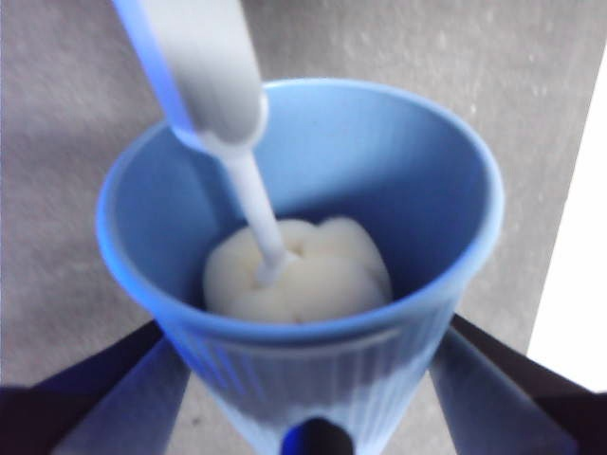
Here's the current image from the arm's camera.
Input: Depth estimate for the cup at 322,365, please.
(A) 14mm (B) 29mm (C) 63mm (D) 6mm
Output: C
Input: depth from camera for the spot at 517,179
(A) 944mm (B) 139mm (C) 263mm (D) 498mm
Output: D
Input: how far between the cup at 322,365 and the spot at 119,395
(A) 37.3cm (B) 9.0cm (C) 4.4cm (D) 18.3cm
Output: C
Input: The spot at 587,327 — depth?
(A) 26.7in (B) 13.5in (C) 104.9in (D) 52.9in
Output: A
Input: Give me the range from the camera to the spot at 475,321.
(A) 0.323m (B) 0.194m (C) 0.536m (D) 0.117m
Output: C
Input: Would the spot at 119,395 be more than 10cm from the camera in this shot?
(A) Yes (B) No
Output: B
